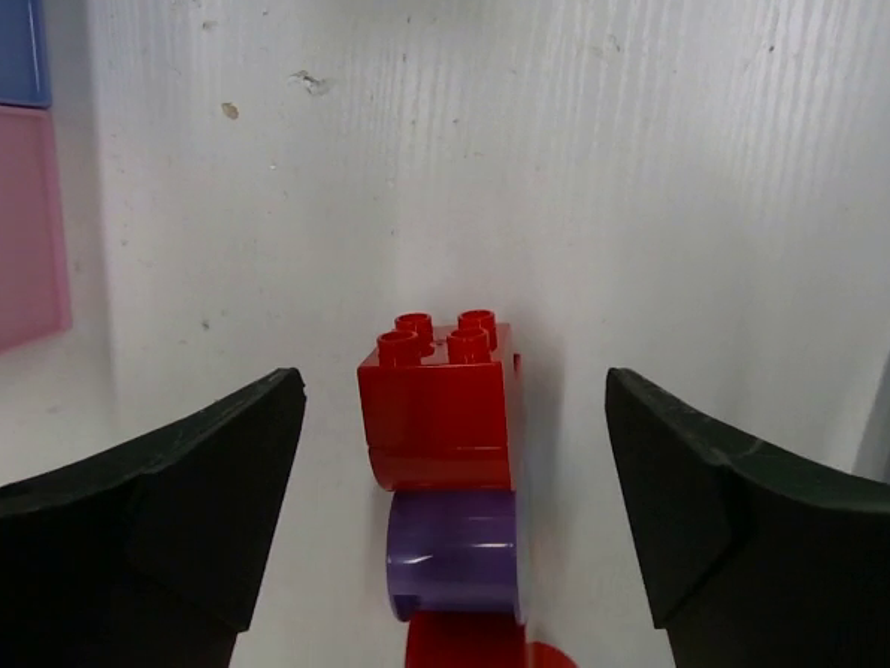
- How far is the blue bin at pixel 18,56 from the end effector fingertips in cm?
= 16.1
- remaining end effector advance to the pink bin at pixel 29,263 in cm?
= 4.8
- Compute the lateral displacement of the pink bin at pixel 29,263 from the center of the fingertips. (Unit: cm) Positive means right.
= -13.6
